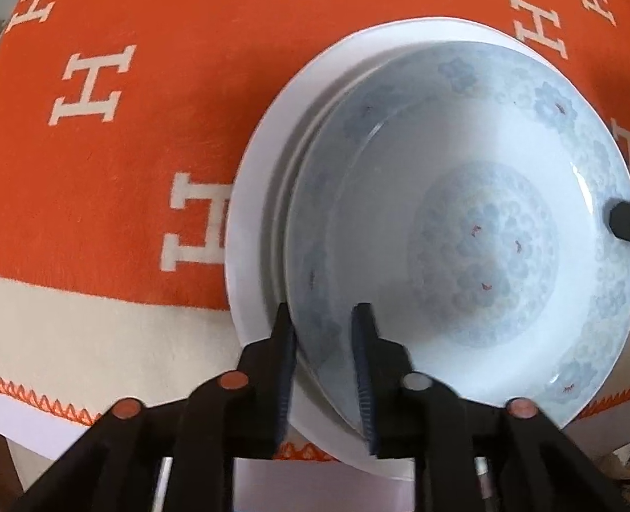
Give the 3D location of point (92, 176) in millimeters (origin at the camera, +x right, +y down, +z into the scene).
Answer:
(-104, -35, 135)

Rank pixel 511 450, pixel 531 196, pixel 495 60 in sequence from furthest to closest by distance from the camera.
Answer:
pixel 531 196
pixel 495 60
pixel 511 450

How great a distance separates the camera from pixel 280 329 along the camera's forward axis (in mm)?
104

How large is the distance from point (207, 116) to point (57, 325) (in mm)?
125

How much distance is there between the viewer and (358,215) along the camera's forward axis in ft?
0.440

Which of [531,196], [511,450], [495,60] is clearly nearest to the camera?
[511,450]

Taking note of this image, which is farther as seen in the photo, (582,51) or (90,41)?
(582,51)

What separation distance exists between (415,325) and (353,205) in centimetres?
5.7

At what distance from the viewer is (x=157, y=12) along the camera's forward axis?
0.135 m

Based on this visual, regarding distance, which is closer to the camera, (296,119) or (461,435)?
(461,435)

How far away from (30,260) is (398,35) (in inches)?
8.17

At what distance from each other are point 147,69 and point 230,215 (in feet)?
0.297

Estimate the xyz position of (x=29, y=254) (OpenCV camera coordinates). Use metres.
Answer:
(-0.144, 0.003, 0.133)

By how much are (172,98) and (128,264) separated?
0.077m

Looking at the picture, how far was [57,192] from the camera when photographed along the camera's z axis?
5.27 inches

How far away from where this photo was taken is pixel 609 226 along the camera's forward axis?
13.6 cm

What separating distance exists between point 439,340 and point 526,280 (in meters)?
0.052

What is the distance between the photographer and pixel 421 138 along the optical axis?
133 mm

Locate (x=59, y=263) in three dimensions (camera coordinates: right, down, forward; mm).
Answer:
(-122, 6, 135)

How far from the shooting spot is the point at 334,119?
0.373 feet

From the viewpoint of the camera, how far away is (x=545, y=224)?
142 mm

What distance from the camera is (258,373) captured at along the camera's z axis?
0.085 meters

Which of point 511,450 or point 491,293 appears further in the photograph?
point 491,293
